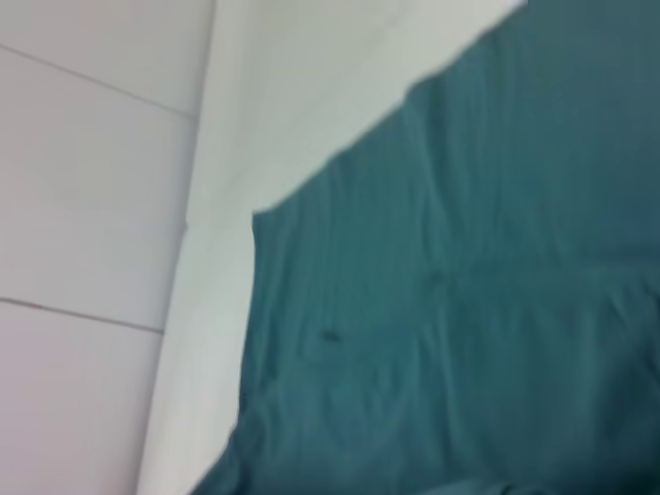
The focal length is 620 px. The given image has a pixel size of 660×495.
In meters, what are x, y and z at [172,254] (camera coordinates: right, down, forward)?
(-0.285, 0.008, 1.090)

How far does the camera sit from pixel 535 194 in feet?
1.167

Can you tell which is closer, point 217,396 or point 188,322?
point 217,396

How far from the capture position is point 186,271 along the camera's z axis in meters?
1.021

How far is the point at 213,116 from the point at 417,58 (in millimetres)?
641

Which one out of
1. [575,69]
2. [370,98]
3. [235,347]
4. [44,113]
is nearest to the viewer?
[575,69]

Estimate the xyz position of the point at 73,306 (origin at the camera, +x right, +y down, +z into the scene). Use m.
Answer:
(-0.409, 0.089, 0.981)

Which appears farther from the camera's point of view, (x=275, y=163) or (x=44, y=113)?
(x=44, y=113)

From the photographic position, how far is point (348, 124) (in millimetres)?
606

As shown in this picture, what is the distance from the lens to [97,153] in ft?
3.457

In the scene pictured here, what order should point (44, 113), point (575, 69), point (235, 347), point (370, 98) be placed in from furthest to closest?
point (44, 113) → point (235, 347) → point (370, 98) → point (575, 69)

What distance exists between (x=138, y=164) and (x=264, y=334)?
0.585 meters

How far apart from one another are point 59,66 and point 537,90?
91.4 centimetres

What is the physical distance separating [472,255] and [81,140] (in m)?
0.851

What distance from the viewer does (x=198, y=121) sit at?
117.8 centimetres

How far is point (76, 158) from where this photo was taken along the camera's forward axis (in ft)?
3.387

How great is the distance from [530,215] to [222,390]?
50.4cm

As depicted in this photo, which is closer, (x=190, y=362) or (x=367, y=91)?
(x=367, y=91)

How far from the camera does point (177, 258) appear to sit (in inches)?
42.82

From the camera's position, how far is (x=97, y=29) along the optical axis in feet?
3.621

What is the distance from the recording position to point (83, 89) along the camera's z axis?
106.5 centimetres

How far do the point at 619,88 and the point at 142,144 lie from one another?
3.030 feet

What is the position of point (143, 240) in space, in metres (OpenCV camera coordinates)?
(-0.327, -0.015, 1.066)
